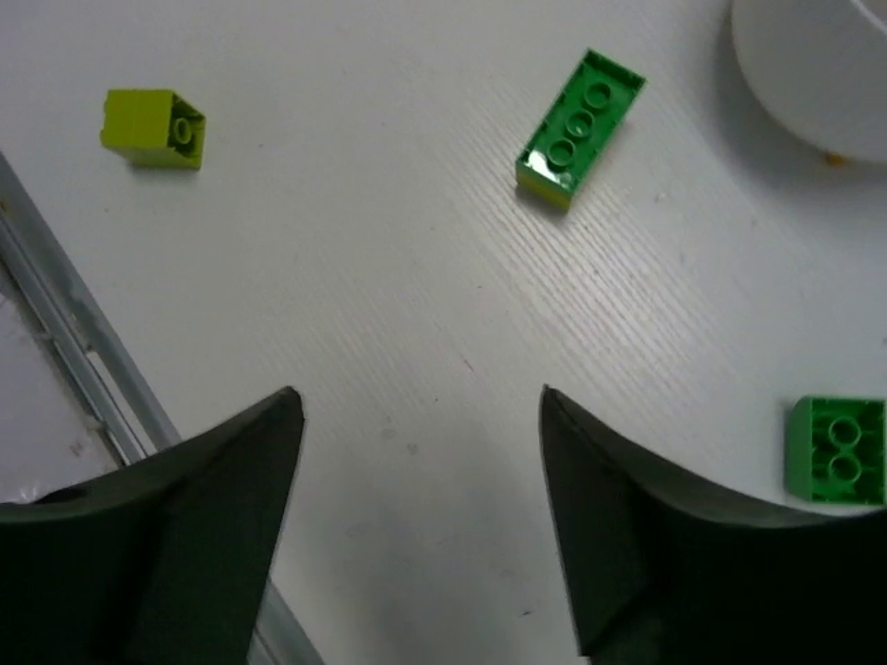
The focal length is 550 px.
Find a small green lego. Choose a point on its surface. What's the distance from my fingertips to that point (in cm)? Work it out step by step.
Where the fingertips would meet: at (420, 401), depth: about 14.9 cm
Small green lego: at (836, 448), depth: about 23.8 cm
Forward = object depth - fingertip depth = 23.8 - 14.9 = 8.9 cm
Right of the fingertips: about 18.0 cm
Down from the fingertips: about 3.1 cm
Distance = sqrt(forward^2 + right^2 + down^2) = sqrt(8.9^2 + 18.0^2 + 3.1^2) = 20.3 cm
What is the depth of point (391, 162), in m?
0.295
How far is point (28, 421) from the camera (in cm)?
31.5
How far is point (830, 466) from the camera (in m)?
0.237
